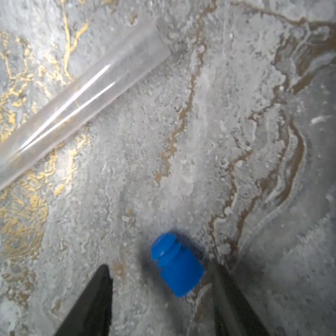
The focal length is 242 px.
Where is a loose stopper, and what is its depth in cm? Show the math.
Pixel: (178, 265)
Edge pixels: (160, 275), (190, 251)
Size in the image = √((190 − 160)² + (275 − 251)²) = 38 px
Real size ≈ 1.6 cm
Distance = focal length × real size ÷ size in the image = 242 × 1.6 ÷ 38 = 10.2 cm
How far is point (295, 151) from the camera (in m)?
0.098
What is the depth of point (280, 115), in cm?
9.7
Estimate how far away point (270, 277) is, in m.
0.107
